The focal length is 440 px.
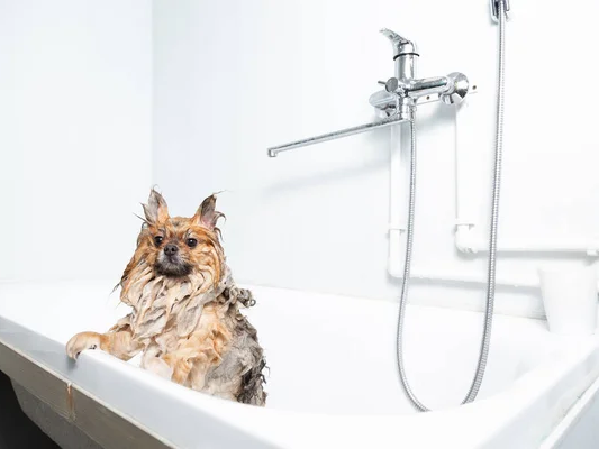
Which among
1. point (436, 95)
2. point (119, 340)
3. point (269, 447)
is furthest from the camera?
point (436, 95)

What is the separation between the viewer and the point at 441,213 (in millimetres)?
1145

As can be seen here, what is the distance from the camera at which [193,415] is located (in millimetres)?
422

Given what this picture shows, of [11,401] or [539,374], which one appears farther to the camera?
[11,401]

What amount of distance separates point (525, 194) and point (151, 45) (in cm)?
191

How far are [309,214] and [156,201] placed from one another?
0.78 metres

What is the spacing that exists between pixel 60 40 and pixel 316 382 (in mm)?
1749

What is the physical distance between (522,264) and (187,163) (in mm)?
1451

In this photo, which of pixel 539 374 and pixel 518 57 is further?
pixel 518 57

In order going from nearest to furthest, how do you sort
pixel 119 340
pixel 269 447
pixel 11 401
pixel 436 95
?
pixel 269 447
pixel 119 340
pixel 436 95
pixel 11 401

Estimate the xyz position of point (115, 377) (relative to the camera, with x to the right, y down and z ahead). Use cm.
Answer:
(-23, 19, 54)

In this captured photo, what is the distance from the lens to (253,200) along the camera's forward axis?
1.66 m

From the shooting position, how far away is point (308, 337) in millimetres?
1179

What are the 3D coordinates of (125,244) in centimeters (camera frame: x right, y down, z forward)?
(-81, 9, 202)

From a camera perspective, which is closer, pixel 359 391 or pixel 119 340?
pixel 119 340

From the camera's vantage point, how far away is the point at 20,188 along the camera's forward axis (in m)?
1.71

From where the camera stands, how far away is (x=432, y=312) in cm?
105

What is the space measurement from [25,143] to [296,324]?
1346 millimetres

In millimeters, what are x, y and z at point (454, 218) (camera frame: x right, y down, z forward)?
(392, -16, 1118)

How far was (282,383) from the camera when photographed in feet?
3.83

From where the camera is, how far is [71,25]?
6.18 feet

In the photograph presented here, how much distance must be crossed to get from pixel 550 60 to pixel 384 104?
0.37m

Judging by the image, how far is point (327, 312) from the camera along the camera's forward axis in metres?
1.18
